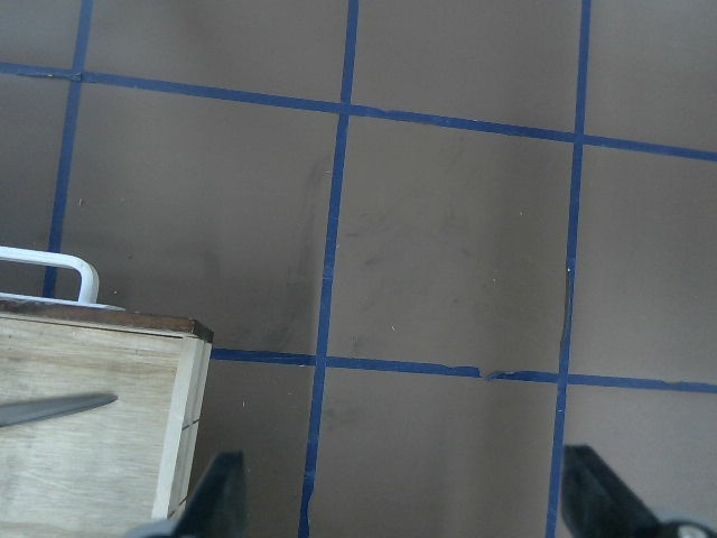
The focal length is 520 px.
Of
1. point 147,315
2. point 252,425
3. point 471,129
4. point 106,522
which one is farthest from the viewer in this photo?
point 471,129

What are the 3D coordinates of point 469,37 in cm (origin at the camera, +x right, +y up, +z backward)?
(10.8, 22.8, -50.7)

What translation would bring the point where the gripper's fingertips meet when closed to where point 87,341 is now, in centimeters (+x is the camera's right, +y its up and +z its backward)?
(-19.4, 1.1, -18.7)

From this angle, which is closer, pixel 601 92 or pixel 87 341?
pixel 87 341

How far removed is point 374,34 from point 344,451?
15.49 inches

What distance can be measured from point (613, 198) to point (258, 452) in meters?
0.421

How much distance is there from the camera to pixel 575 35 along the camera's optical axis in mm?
520

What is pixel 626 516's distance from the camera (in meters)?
0.109

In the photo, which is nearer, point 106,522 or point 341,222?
point 106,522

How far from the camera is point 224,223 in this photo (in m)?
0.474

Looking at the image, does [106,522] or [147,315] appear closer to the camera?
[147,315]

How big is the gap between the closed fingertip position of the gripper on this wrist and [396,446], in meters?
0.343

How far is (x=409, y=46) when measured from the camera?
1.637 feet

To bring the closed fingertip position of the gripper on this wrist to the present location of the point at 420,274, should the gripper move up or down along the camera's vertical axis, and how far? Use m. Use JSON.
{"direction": "up", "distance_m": 0.055}

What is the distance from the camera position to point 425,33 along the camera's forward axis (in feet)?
1.645

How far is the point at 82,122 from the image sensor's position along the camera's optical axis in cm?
46.2

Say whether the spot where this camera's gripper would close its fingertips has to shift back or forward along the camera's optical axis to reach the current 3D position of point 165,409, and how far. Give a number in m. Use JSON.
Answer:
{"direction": "forward", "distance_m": 0.201}

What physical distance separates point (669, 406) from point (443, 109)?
37.2 cm

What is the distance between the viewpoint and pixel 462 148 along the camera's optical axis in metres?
0.502

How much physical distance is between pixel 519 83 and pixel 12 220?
1.590 ft

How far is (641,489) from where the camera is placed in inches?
20.23

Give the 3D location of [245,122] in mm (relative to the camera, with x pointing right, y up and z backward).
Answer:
(-105, 137, -479)

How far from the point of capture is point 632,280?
0.519 m

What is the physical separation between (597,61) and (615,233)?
0.574 feet

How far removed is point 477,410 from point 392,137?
0.895ft

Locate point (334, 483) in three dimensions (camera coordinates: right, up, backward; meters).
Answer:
(-0.023, -0.195, -0.478)

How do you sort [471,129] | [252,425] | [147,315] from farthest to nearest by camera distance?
1. [471,129]
2. [252,425]
3. [147,315]
